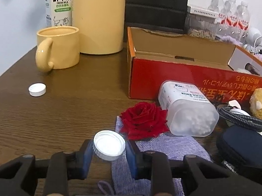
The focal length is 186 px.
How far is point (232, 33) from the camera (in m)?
0.590
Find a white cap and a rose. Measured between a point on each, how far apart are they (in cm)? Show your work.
White cap: at (109, 145), depth ≈ 15.1 cm
Rose: at (143, 120), depth ≈ 21.1 cm
Difference in the image plane ≈ 4.2 cm
Depth difference = 21.1 - 15.1 = 6.0 cm
Total distance = √(difference in the image plane² + depth difference²) = √(4.2² + 6.0²) = 7.3 cm
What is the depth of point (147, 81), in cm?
27.8
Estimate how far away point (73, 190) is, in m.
0.165
